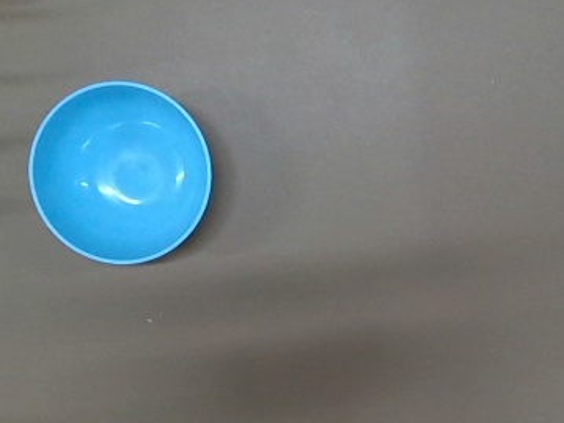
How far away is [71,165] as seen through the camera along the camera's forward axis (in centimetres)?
47.7

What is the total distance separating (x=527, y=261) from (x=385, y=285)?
0.395 ft

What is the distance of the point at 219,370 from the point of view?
517 millimetres

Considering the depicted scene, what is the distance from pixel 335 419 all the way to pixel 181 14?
0.359 meters

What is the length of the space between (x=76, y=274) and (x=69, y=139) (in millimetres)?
117

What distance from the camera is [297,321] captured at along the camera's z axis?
511 mm

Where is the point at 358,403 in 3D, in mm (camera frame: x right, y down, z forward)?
(66, 164, 516)

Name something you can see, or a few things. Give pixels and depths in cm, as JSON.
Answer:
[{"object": "round blue bowl", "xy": [121, 172], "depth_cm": 49.2}]

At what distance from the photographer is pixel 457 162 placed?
495mm

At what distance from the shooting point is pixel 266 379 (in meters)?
0.517

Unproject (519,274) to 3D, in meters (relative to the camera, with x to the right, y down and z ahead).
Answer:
(0.199, 0.053, 0.502)

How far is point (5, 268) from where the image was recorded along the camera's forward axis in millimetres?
515

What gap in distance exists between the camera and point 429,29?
0.486 metres

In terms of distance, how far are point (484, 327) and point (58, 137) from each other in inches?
14.74

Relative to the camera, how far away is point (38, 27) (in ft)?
1.629
